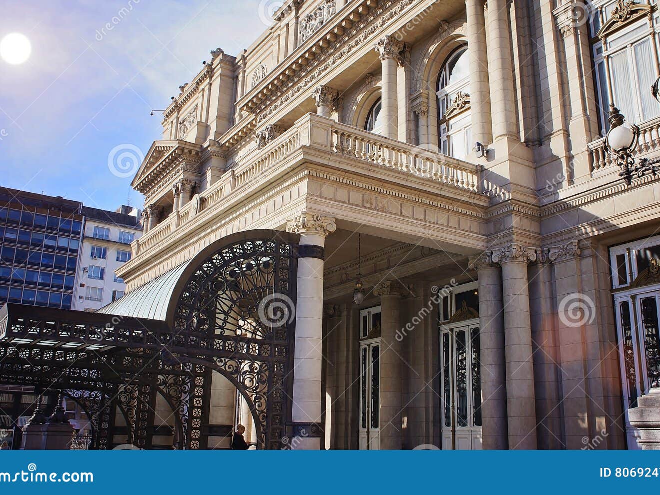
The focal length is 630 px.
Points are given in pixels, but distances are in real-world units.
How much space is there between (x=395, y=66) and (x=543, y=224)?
8.89 metres

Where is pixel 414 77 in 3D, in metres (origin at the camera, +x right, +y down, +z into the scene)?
(3.03, -6.13, 22.74)

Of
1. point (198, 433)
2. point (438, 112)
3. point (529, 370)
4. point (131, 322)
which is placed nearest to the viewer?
point (131, 322)

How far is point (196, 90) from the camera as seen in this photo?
40.7 m

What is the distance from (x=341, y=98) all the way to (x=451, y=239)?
12.3 meters

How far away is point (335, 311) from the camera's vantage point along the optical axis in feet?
79.0

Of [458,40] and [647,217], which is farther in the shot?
[458,40]

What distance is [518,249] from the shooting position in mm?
16294

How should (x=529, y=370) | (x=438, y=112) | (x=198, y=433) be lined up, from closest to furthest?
(x=529, y=370)
(x=198, y=433)
(x=438, y=112)

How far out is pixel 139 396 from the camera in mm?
19430

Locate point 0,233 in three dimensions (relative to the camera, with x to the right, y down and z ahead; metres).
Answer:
(-35.02, -1.44, 68.56)

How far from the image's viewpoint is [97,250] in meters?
74.3

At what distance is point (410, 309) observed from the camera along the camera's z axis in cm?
2112

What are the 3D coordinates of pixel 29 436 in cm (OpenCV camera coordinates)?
(-629, 395, 1348)

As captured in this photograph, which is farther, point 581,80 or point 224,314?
point 581,80

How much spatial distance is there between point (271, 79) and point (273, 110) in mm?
1532

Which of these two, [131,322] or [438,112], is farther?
[438,112]

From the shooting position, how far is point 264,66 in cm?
3486

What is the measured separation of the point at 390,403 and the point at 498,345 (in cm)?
518

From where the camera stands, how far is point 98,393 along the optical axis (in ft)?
75.8

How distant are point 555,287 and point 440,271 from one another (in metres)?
4.10

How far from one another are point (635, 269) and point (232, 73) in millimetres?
28620

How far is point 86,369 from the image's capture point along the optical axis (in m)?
19.2
